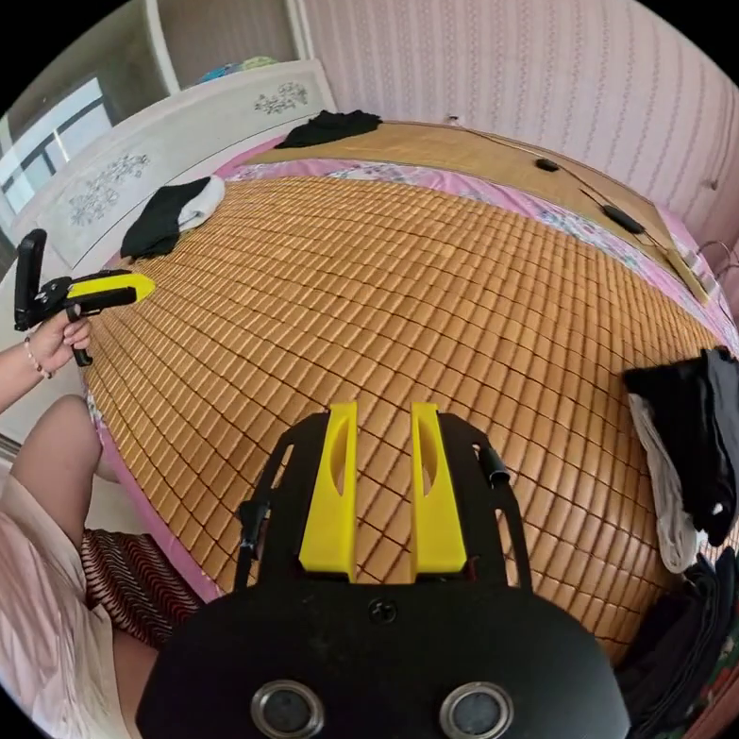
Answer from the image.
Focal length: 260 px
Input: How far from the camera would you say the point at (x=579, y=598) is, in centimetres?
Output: about 12.9 centimetres
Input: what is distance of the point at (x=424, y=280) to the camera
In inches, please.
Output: about 13.7 inches
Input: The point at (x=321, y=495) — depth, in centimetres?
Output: about 7.1 centimetres
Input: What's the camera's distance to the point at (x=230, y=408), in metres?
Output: about 0.280 metres
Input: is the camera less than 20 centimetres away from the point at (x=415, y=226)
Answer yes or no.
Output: no
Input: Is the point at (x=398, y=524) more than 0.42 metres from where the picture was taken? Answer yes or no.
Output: no
